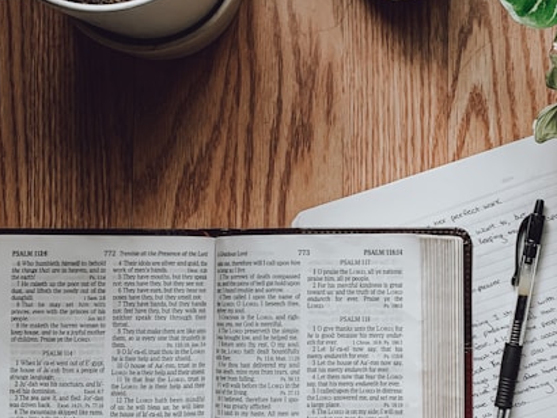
Q1. What distance is there between the pen clip @ (527, 239) and the black pen @ (519, 314)? Use millimetres. Leave out the unit.
A1. 44

